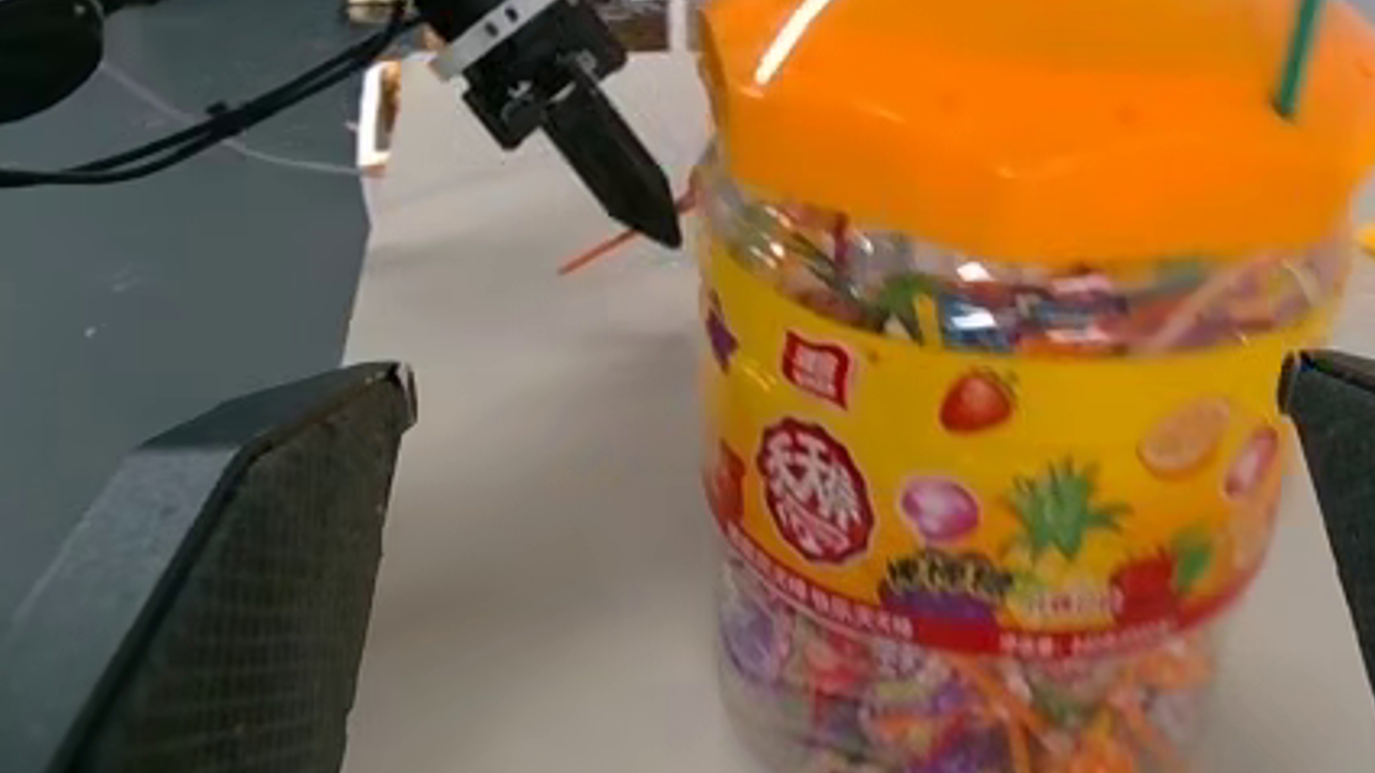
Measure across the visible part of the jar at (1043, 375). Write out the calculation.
Real span ≈ 12.5 cm
Opposite edges: (702, 272), (1284, 448)
Span in the image = sqrt((1284 - 702)^2 + (448 - 272)^2) = 608 px
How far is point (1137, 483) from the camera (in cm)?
24.9
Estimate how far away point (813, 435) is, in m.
0.26
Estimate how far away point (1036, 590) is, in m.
0.26
